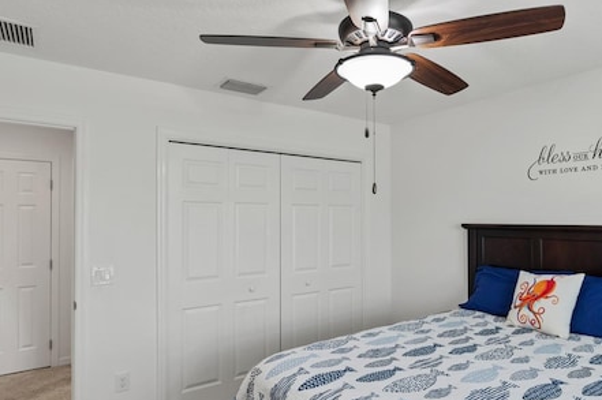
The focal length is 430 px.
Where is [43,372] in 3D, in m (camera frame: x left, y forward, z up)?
(2.36, 4.21, -1.60)

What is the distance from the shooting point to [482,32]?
59.9 inches

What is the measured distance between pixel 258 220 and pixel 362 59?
206 cm

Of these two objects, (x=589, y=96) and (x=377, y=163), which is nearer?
(x=589, y=96)

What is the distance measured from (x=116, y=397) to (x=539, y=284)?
2.75m

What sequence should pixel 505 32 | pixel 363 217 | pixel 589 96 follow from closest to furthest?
pixel 505 32
pixel 589 96
pixel 363 217

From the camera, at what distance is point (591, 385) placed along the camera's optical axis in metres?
1.56

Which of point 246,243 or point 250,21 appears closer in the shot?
point 250,21

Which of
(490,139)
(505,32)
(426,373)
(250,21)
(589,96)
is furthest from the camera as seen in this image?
(490,139)

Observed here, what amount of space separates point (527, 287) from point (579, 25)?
4.80 feet

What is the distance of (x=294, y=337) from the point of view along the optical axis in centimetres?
358

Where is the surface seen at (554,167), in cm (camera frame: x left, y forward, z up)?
(-172, 275, 22)

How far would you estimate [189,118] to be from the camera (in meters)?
3.20

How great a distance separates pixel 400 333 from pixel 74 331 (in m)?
1.98

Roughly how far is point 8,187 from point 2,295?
978mm

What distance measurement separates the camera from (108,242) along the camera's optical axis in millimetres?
2890

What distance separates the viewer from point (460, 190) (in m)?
3.42

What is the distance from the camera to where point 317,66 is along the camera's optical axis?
2687mm

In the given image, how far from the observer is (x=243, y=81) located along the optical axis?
9.93ft

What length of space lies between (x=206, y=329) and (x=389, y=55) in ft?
8.00

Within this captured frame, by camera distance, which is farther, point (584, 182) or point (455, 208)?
point (455, 208)

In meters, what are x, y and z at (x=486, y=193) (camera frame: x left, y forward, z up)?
(-1.44, 3.21, 0.05)

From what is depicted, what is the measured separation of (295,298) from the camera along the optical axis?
11.9 feet
